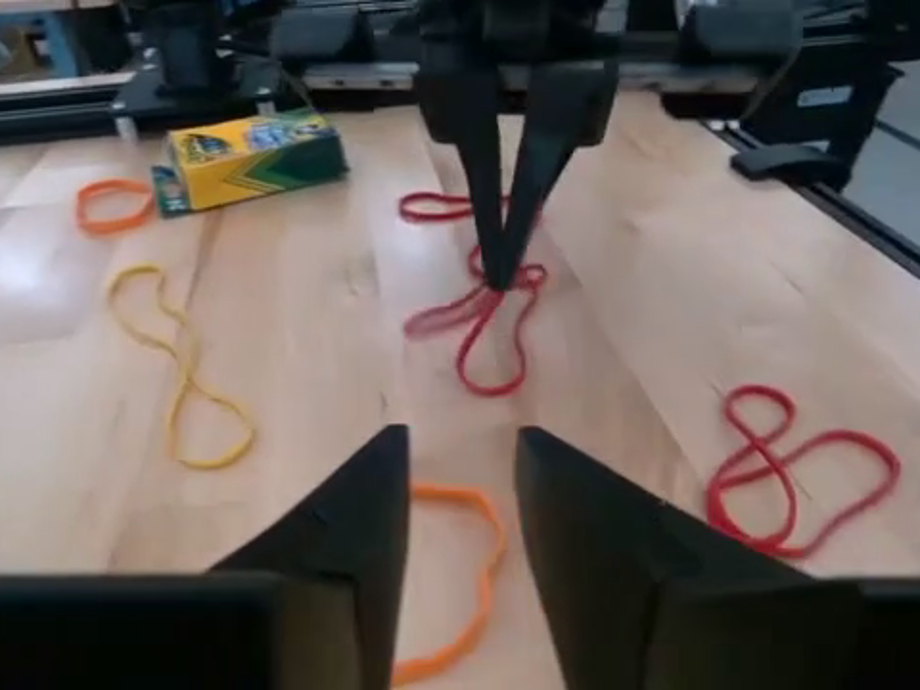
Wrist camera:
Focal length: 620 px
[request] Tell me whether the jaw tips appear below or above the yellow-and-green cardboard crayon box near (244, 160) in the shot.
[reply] Below
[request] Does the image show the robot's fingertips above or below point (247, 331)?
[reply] Below
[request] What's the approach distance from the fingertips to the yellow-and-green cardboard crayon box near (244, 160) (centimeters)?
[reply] 28.5
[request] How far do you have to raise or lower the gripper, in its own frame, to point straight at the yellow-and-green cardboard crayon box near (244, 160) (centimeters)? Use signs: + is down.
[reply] -3.6
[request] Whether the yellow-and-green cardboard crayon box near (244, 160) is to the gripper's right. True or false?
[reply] False
